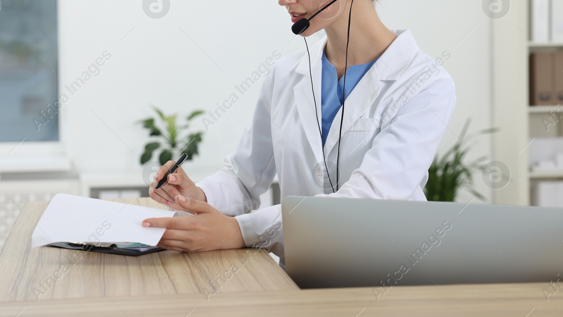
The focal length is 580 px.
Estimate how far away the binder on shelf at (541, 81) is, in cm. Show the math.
Endpoints: (541, 51), (541, 105)
Physical span ≈ 29.4 cm
Span in the image = 105 - 51 = 54 px
Depth = focal length * physical span / span in the image = 580 * 29.4 / 54 = 315.8 cm
